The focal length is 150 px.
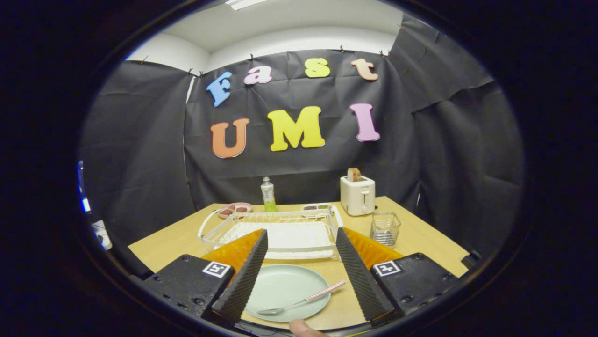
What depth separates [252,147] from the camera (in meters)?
0.959

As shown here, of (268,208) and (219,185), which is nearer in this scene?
(268,208)

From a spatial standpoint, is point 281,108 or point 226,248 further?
point 281,108

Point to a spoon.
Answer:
[307, 299]

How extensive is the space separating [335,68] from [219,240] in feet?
4.671

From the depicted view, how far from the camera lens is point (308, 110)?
36.56 inches

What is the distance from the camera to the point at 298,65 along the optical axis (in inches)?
35.48

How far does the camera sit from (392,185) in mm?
919

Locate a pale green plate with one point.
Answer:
[280,288]

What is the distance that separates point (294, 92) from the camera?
0.924 meters

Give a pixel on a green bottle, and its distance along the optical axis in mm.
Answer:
(268, 195), 696 mm

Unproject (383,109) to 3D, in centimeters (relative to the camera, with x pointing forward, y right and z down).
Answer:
(88.0, 57.5, -51.8)

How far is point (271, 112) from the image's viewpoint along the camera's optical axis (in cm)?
93.9

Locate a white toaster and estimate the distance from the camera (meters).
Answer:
[358,195], 0.589 meters

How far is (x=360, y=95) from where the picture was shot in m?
0.897

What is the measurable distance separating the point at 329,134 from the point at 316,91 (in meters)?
0.377

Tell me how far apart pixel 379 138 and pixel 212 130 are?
121.9 centimetres

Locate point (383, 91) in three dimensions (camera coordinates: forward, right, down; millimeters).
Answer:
(851, 607, -702)

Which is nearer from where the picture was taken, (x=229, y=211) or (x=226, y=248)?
(x=226, y=248)

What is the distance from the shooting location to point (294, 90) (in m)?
0.922

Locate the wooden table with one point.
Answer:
(420,238)

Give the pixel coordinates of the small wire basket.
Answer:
[385, 228]

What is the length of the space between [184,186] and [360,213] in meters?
1.255
